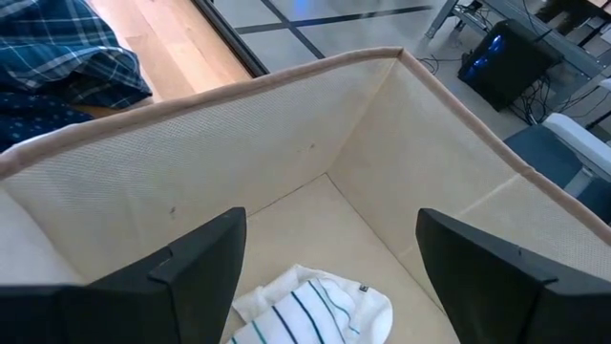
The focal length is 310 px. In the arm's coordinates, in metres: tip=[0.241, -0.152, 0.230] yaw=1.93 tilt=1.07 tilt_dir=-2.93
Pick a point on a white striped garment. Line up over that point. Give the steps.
White striped garment: pixel (315, 306)
Spot straight below the gripper: below the image
Gap right in the image ≈ 0.049 m
Gap up in the image ≈ 0.028 m
Image right, in the arm's axes = (cos(yaw), sin(yaw)) = (cos(1.93), sin(1.93)) = (-0.352, 0.936)
Image up, in the arm's axes = (-sin(yaw), cos(yaw)) = (-0.936, -0.352)
Move = gap right × image right + gap up × image up = 0.049 × (-0.352, 0.936) + 0.028 × (-0.936, -0.352) = (-0.043, 0.036) m
Goal = tip + move = (0.241, -0.152) + (-0.043, 0.036) = (0.198, -0.116) m
Length of the move = √((-0.043)² + 0.036²) = 0.056 m
Lined up to begin with (within 0.02 m)? 0.056 ≥ 0.02, so no
